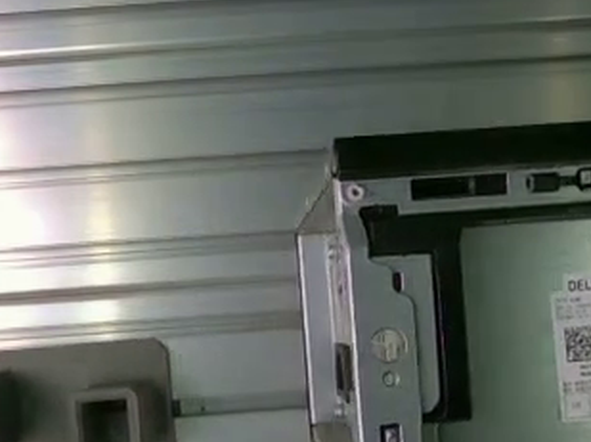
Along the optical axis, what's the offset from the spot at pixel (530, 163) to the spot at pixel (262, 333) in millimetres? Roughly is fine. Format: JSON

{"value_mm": 157}

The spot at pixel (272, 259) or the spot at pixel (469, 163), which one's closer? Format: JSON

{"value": "spot at pixel (469, 163)"}

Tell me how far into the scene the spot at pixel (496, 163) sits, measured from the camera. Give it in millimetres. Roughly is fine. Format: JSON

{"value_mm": 212}

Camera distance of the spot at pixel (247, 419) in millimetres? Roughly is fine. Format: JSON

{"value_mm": 364}

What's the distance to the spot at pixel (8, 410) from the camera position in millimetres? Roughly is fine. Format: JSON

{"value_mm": 346}

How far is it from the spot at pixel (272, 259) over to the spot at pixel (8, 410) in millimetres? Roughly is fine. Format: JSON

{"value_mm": 146}

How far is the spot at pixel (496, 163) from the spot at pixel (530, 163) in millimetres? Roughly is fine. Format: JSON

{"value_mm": 10}

